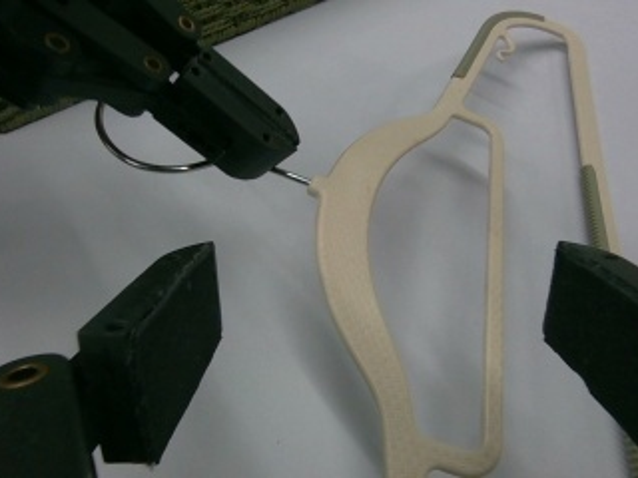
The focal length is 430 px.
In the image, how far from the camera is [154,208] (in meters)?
0.234

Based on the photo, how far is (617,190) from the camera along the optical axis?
0.196m

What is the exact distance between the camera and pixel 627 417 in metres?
0.073

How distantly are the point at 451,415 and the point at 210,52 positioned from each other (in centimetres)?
13.9

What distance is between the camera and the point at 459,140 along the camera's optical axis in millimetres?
233

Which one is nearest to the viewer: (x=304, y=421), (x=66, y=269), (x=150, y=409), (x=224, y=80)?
(x=150, y=409)

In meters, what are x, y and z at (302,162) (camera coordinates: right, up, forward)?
(-0.009, 0.042, 0.240)

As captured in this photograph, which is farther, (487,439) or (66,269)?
(66,269)

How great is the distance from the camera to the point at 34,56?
0.325ft

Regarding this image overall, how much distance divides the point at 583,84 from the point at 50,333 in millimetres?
310

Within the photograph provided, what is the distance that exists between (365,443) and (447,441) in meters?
0.027

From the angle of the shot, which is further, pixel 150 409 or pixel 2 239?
pixel 2 239

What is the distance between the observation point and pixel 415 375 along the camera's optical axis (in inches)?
6.14

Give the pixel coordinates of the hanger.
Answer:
(355, 289)

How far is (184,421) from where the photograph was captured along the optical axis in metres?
0.158

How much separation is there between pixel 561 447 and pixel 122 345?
13.7 cm

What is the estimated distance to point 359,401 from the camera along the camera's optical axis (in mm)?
153

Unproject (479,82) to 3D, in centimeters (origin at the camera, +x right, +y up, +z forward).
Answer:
(10.1, 9.8, 26.5)
